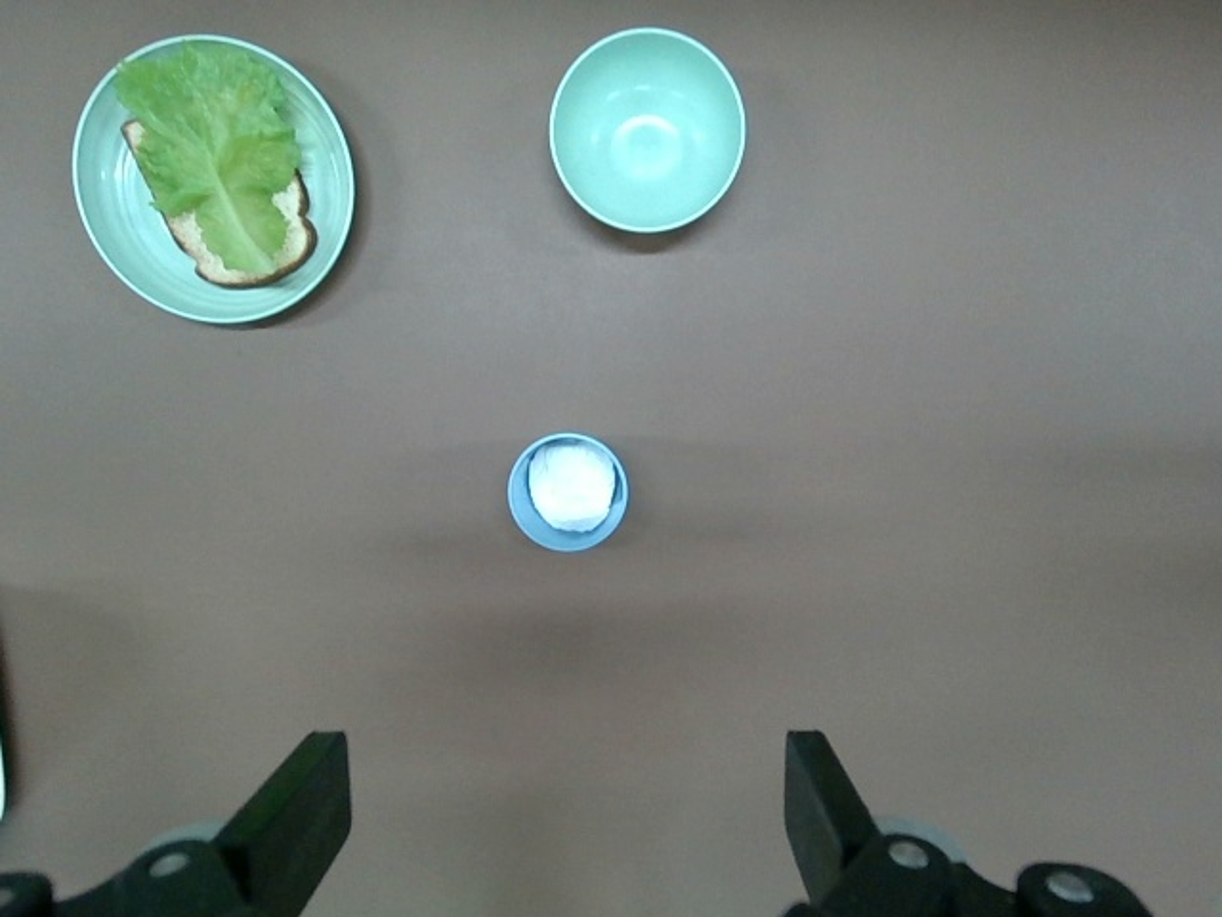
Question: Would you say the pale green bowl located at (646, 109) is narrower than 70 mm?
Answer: No

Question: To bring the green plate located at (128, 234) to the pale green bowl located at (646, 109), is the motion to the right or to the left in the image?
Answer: Right

